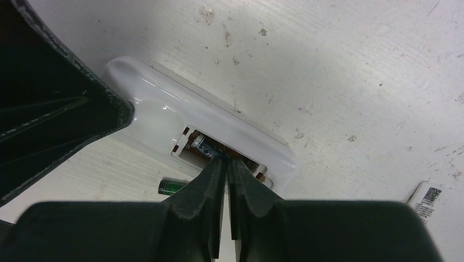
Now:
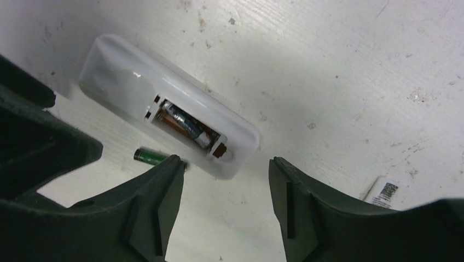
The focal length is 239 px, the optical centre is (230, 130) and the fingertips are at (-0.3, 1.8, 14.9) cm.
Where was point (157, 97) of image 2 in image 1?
[186, 129]
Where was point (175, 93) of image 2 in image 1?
[205, 121]
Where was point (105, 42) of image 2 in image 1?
[118, 67]
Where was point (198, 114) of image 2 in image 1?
[233, 144]
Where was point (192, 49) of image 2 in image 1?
[217, 67]
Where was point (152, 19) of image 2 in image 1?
[168, 36]
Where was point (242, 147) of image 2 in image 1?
[281, 175]
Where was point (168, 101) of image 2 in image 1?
[198, 131]
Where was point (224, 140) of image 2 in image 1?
[263, 170]
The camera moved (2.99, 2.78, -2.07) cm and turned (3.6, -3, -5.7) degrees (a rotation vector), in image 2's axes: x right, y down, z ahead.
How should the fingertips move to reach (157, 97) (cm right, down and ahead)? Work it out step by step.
Match in image 1: (186, 129)
Lens distortion: small
Corrected for the turn = (186, 129) rotated by (-3.6, 3, 5.7) degrees = (198, 140)
Shift in y = 140 − 97 = 43 px
Pixels from centre = 140 − 130 = 10 px
Depth = (focal length × move down − pixels from centre × move ahead) ÷ shift = (239 × 2.78 − 10 × (-2.07)) ÷ 43 = (664.42 − (-20.7)) ÷ 43 = 685.12 ÷ 43 = 15.9 cm
Right of the camera = (x − centre x) × depth ÷ focal length = (157 − 230) × 15.9 ÷ 239 = -4.9 cm
Down from the camera = (y − centre y) × depth ÷ focal length = (97 − 130) × 15.9 ÷ 239 = -2.2 cm
Offset = (right, down, depth) − fingertips = (-4.9, -2.2, 15.9) − (-0.3, 1.8, 14.9) = (-4.6, -4.0, 1.0) cm
Would closing now pinch that exact spot? no
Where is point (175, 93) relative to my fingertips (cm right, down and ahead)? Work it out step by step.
Match in image 1: (205, 121)
Lens distortion: small
Corrected for the turn = (205, 121) rotated by (-3.6, 3, 5.7) degrees = (218, 134)
Shift in x = 218 − 175 = 43 px
Pixels from centre = 218 − 230 = -12 px
Depth = (focal length × move right − pixels from centre × move ahead) ÷ shift = (239 × 2.99 − (-12) × (-2.07)) ÷ 43 = (714.61 − 24.84) ÷ 43 = 689.77 ÷ 43 = 16.0 cm
Right of the camera = (x − centre x) × depth ÷ focal length = (175 − 230) × 16.0 ÷ 239 = -3.7 cm
Down from the camera = (y − centre y) × depth ÷ focal length = (93 − 130) × 16.0 ÷ 239 = -2.5 cm
Offset = (right, down, depth) − fingertips = (-3.7, -2.5, 16.0) − (-0.3, 1.8, 14.9) = (-3.4, -4.3, 1.1) cm
Would closing now pinch that exact spot? no
